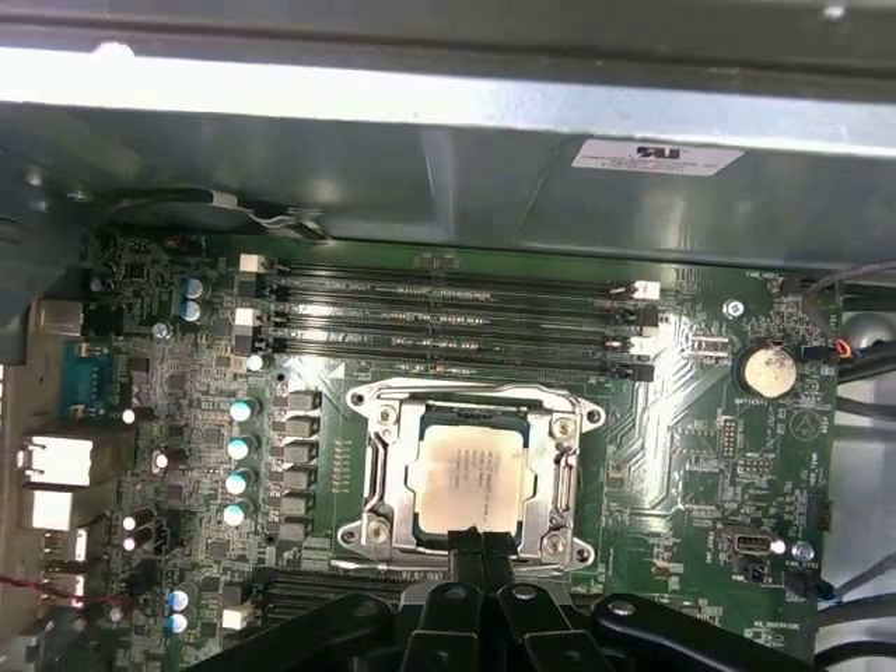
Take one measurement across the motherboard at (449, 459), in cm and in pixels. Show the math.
Actual span: about 28.5 cm
Endpoints: (134, 451), (828, 470)
Span in the image = sqrt((828 - 134)^2 + (470 - 451)^2) = 694 px
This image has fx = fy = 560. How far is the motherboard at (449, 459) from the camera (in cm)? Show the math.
Depth = focal length * actual span / span in the image = 560 * 28.5 / 694 = 23.0 cm
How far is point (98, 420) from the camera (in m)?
0.225
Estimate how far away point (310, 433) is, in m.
0.221
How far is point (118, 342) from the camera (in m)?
0.229
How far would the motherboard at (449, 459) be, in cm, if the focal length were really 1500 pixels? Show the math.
Depth = focal length * actual span / span in the image = 1500 * 28.5 / 694 = 61.6 cm
